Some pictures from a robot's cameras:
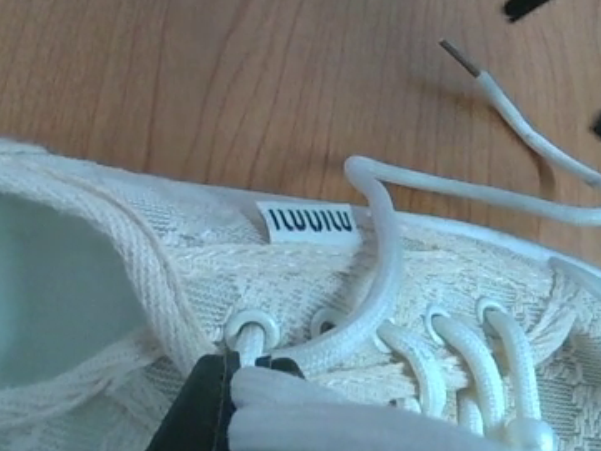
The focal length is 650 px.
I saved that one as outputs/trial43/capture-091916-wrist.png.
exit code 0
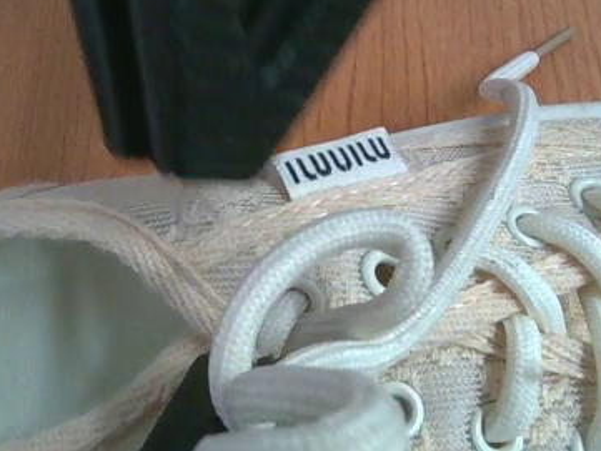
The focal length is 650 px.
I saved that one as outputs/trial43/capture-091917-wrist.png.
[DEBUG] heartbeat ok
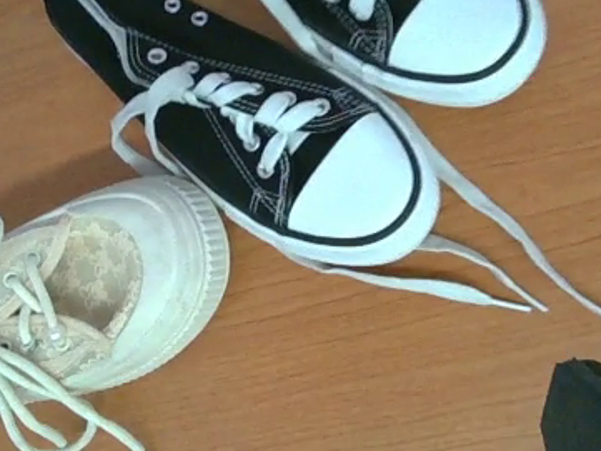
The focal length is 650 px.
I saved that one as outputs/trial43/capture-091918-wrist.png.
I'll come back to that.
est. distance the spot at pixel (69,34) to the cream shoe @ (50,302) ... 146 mm
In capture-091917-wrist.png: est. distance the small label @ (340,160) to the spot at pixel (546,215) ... 38 mm
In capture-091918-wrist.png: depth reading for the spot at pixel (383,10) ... 295 mm
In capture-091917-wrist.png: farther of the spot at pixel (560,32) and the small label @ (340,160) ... The spot at pixel (560,32)
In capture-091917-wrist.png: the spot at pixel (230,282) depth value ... 101 mm
